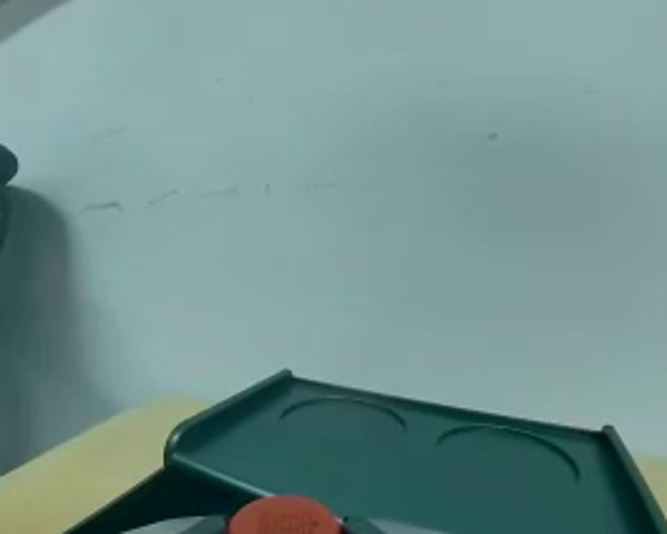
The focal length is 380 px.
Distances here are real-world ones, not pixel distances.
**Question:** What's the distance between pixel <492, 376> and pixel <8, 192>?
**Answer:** 0.670 m

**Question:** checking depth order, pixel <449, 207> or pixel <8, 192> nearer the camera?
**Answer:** pixel <449, 207>

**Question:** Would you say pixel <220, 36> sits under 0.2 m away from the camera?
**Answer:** no

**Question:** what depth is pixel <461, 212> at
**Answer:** 0.341 m

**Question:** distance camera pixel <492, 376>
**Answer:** 0.335 m

